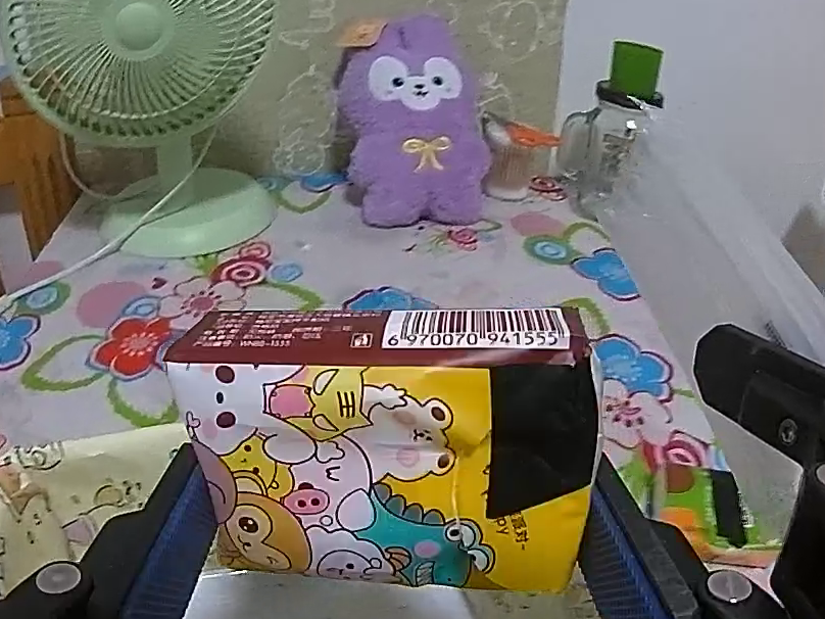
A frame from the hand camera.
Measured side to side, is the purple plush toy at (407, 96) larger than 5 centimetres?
Yes
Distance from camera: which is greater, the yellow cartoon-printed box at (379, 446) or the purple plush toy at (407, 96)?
That would be the purple plush toy.
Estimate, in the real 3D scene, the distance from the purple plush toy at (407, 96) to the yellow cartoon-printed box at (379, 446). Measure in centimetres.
Just about 52.2 centimetres.
